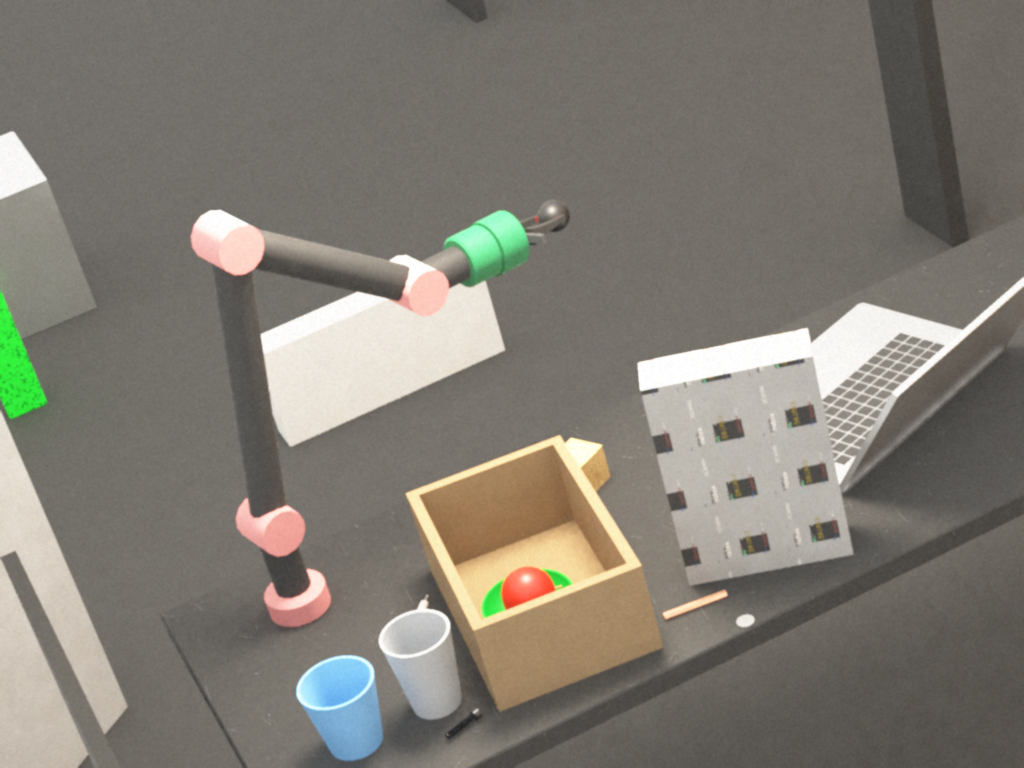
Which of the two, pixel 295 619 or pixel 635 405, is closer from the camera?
pixel 295 619

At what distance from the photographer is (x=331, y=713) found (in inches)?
102.40

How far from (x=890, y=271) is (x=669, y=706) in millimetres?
1202

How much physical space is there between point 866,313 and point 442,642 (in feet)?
2.760

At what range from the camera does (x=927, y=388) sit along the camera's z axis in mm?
2778

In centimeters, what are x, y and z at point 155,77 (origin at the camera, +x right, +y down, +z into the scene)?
(-90.3, -77.7, 600.2)

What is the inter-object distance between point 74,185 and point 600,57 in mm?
1273

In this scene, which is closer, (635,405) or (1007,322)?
(1007,322)

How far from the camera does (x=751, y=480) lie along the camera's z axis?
2687 mm

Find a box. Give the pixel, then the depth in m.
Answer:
(746, 457), 2.670 m

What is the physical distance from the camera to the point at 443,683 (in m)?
2.652

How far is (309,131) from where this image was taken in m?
5.521

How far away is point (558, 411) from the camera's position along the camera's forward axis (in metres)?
4.291

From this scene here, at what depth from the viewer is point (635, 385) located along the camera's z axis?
4.302m

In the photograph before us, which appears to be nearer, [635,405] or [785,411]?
[785,411]

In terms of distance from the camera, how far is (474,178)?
5.127 metres

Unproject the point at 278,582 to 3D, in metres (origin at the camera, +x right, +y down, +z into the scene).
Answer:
(-0.282, 0.240, 2.866)

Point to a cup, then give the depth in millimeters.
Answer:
[343,706], 2596 millimeters

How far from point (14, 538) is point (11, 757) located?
1.112 ft
